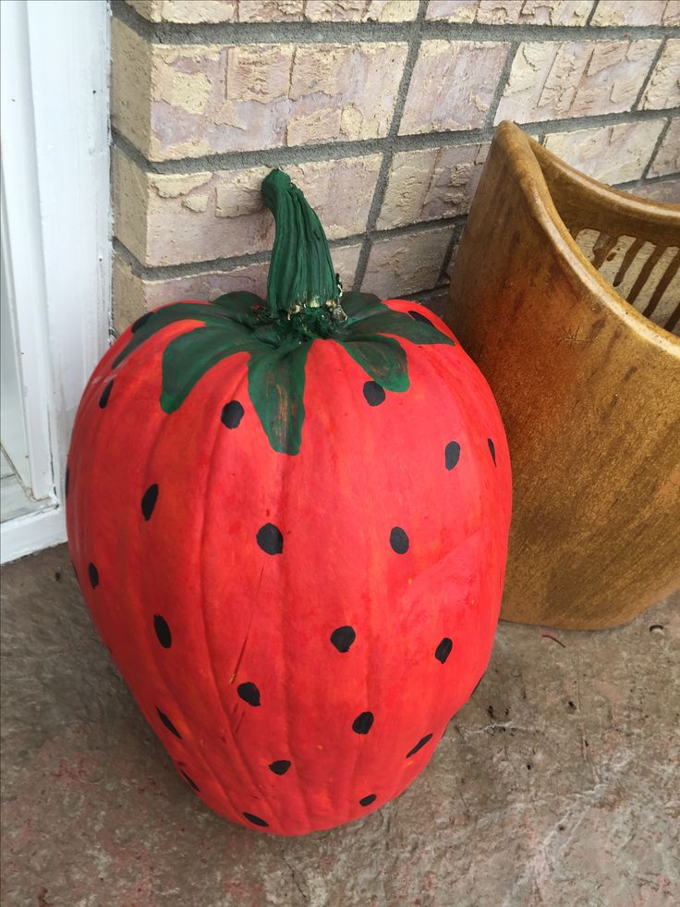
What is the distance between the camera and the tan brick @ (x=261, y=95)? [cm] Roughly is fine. 73 cm
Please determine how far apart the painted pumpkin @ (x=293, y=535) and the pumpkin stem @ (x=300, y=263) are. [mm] 182 mm
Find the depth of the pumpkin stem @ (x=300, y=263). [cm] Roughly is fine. 71 cm
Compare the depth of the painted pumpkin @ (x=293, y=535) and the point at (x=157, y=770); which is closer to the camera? the painted pumpkin @ (x=293, y=535)
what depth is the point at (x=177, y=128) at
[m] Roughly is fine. 0.71 m
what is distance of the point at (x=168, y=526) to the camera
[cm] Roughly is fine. 65 cm
